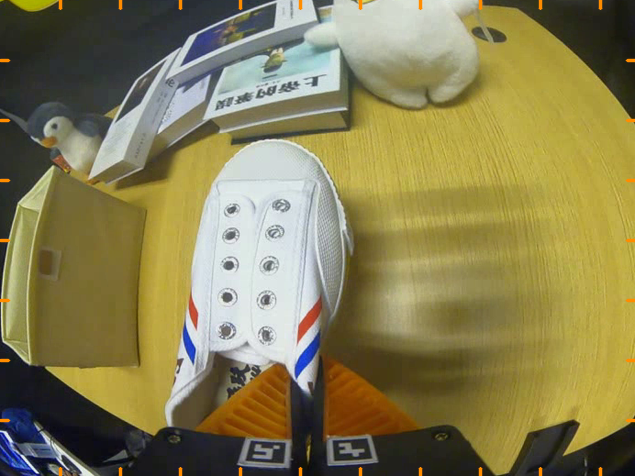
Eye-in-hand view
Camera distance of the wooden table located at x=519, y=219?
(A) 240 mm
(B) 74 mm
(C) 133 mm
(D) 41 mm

A

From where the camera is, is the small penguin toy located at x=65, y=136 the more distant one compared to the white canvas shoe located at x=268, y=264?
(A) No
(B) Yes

B

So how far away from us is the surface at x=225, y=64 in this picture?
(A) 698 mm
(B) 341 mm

B

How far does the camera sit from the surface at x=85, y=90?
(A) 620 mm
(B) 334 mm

A

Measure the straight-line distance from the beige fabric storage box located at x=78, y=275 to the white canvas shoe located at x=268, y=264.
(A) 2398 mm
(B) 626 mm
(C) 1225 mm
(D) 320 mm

D

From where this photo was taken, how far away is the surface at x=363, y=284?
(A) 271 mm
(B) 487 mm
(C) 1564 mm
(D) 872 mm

A

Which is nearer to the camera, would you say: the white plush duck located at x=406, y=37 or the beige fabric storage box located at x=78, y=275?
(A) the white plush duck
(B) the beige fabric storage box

A

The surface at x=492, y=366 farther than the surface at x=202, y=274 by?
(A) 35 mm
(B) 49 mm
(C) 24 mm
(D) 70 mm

D

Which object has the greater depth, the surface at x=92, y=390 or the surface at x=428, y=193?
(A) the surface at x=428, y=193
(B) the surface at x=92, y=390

B

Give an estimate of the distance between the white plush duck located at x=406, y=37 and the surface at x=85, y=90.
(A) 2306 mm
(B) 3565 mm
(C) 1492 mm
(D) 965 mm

D

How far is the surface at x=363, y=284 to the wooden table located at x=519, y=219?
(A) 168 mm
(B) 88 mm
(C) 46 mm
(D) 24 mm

A

